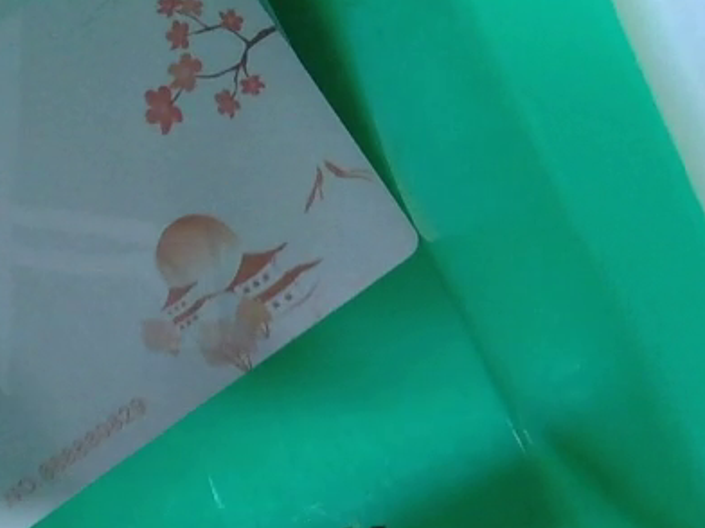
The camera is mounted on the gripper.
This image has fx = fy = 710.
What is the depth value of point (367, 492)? 5.2in from the camera.
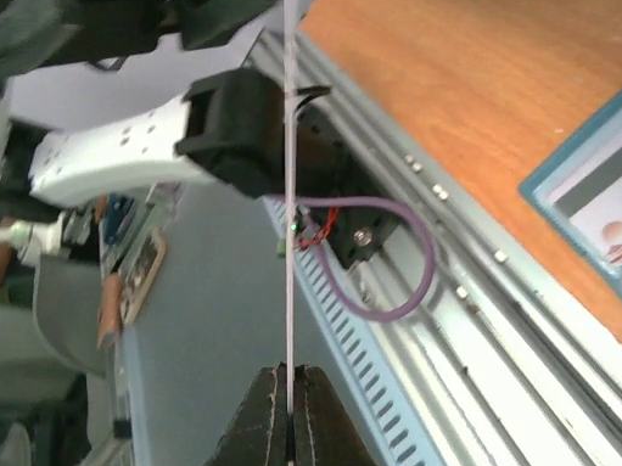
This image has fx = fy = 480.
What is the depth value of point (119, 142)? 15.5in from the camera.
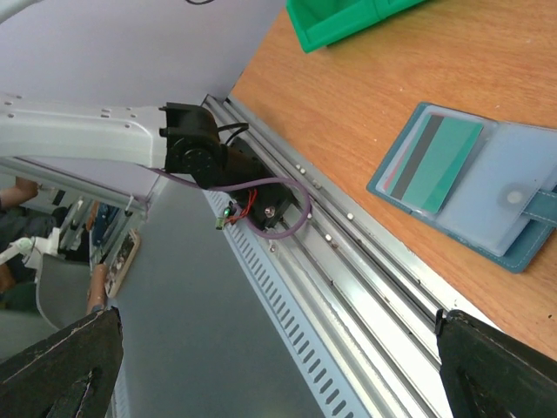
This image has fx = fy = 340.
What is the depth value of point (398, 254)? 12.5in from the camera.
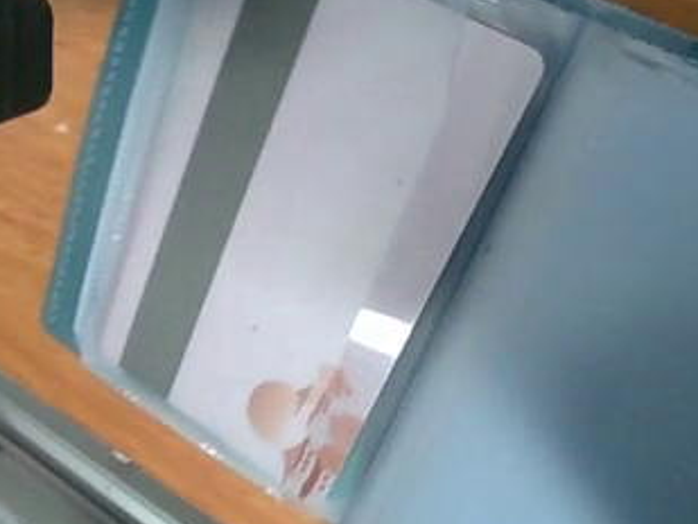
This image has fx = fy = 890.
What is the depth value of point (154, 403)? 6.6in from the camera.
